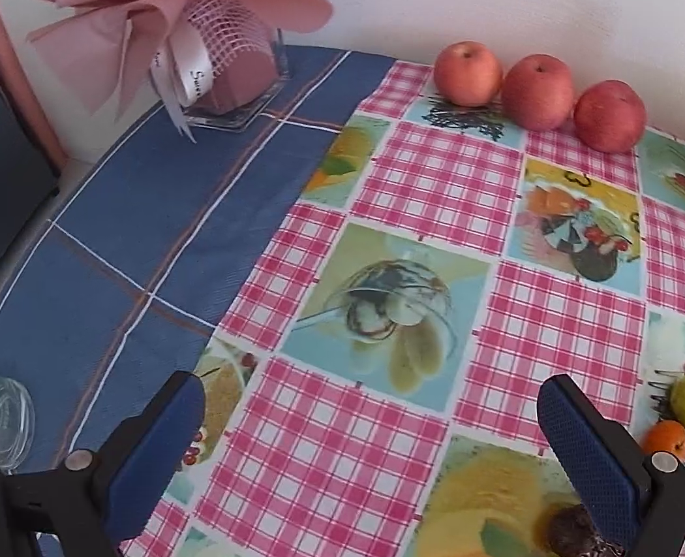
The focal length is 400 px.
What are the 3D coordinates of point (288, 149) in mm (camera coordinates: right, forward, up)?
(-53, 368, 122)

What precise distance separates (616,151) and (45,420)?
1.879ft

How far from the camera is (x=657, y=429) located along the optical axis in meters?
0.179

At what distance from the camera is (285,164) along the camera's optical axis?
35.7 cm

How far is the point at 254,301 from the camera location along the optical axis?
287 mm

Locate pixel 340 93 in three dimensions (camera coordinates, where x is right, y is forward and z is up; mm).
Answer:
(-4, 408, 202)

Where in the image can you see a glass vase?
[205,13]

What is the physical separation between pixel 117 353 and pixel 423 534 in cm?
25.2

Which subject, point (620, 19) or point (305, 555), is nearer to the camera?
point (305, 555)

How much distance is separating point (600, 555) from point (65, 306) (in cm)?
44.3

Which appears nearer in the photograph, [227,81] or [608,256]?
[608,256]

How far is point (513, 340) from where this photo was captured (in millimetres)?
247

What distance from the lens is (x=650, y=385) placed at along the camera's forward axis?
0.211 m

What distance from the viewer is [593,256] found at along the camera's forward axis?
26.4 cm

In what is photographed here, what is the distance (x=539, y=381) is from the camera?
0.230 metres

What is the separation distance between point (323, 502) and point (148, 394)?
144mm

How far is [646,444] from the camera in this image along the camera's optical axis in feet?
0.591

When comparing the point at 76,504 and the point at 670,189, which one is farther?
the point at 670,189
